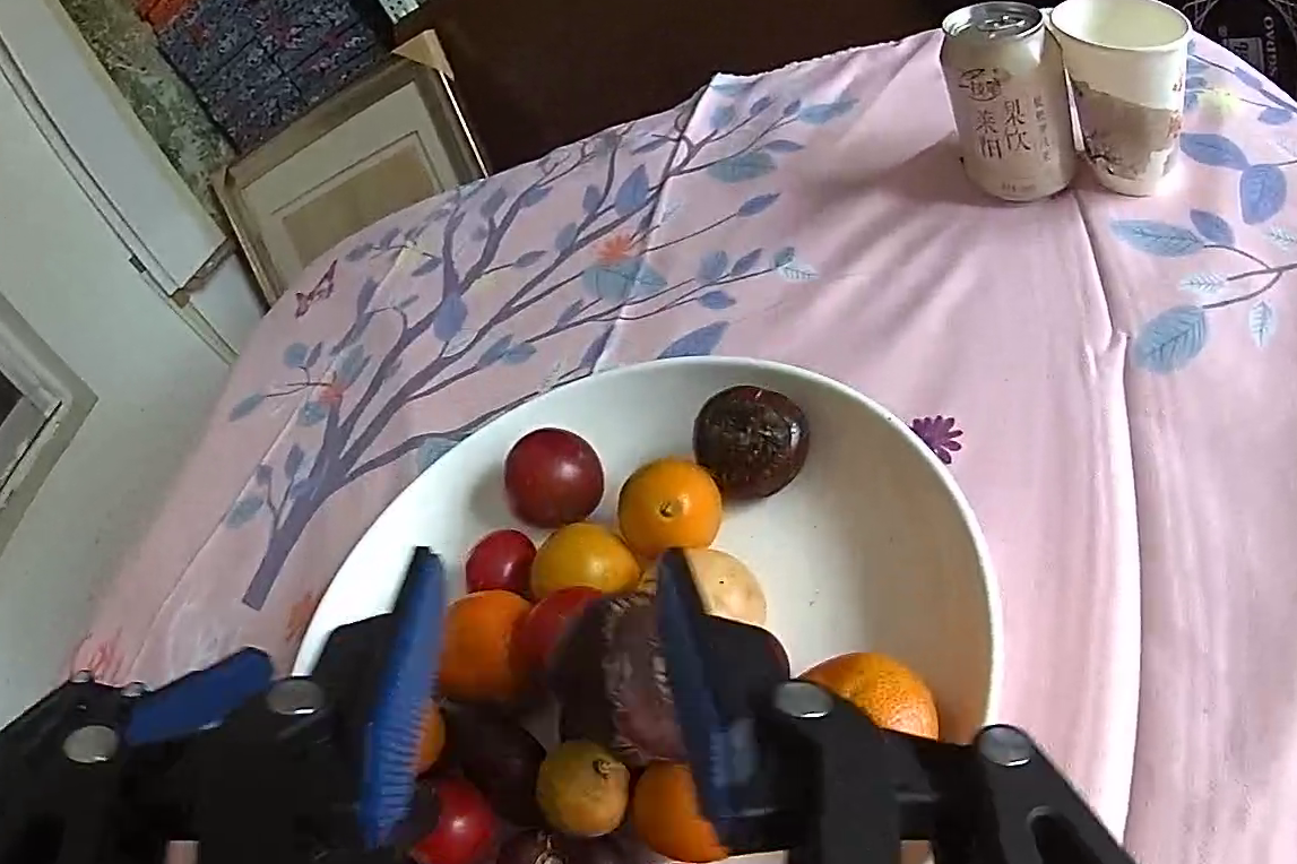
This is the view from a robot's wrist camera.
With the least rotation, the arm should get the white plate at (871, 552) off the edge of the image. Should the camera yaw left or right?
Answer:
left
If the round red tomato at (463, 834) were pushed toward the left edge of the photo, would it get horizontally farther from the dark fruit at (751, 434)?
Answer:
yes
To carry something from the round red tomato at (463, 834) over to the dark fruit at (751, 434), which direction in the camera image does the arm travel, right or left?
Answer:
right
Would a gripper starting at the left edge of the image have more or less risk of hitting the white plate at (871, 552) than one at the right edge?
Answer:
less
